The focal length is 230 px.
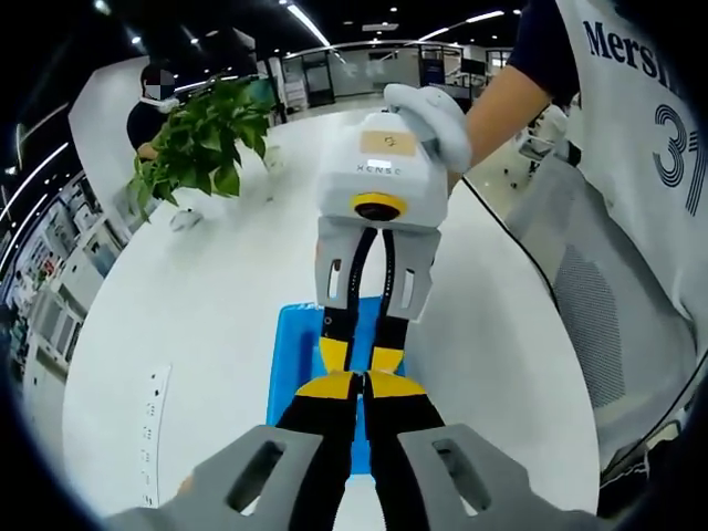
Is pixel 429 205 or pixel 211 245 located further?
pixel 211 245

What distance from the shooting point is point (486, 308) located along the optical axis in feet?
0.863

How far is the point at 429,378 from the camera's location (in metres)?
0.217

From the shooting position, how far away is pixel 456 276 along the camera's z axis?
0.305m

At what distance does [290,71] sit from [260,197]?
6.436 m

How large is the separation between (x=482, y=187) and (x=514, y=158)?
119.3cm

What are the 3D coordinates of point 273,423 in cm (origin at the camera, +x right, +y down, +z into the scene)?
(-7.4, 13.7, 16.1)

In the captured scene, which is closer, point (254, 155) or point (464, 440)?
point (464, 440)

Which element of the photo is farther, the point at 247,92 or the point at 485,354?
the point at 247,92

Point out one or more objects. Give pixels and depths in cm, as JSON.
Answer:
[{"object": "container", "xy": [291, 364], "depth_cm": 22.6}]

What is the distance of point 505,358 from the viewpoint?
0.699 feet

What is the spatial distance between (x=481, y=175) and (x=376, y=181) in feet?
8.169

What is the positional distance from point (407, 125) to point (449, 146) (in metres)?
0.023

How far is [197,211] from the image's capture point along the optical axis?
0.523 meters

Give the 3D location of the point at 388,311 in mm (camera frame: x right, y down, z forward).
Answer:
(20, 30, 153)

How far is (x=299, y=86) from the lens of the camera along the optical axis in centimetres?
471.2

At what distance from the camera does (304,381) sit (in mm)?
229

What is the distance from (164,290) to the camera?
0.362 m
